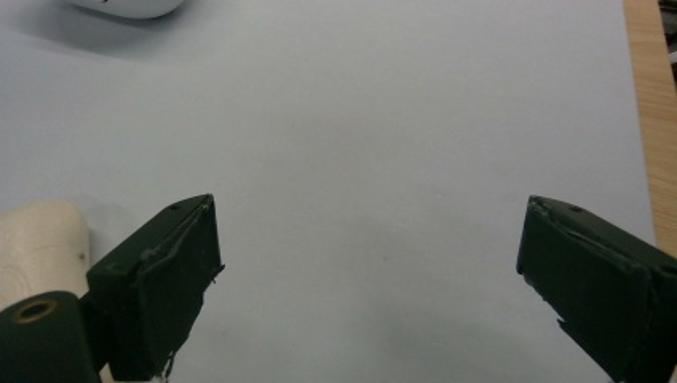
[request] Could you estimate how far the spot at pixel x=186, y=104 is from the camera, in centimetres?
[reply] 21 centimetres
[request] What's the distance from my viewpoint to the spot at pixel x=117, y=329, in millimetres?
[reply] 61 millimetres
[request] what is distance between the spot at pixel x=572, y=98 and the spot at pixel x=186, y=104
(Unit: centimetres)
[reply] 23 centimetres
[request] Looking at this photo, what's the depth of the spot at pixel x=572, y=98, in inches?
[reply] 8 inches
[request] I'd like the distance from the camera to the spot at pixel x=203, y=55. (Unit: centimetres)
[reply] 23 centimetres
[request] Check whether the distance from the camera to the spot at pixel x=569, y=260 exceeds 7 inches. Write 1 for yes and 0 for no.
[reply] 0
